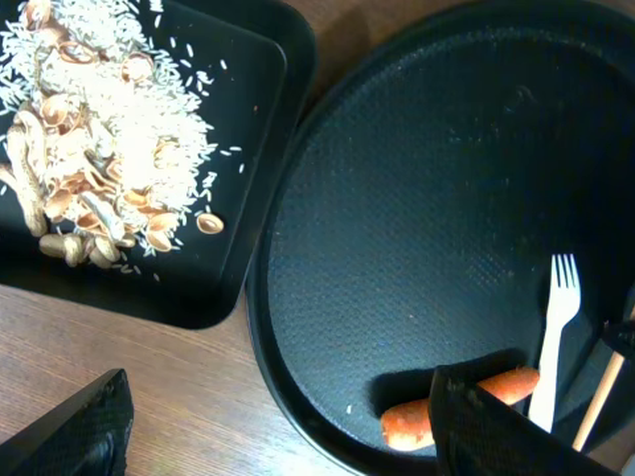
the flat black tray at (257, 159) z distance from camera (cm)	27.2
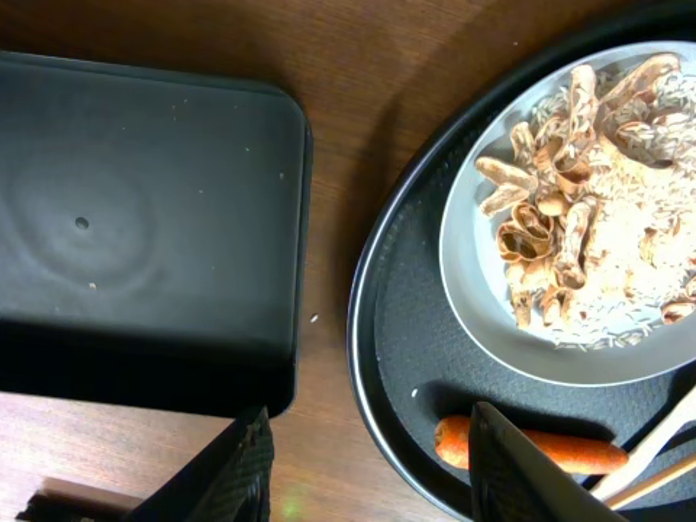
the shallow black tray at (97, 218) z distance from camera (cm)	27.4
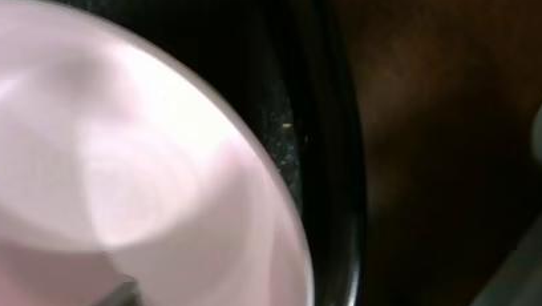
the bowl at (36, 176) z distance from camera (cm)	13.6
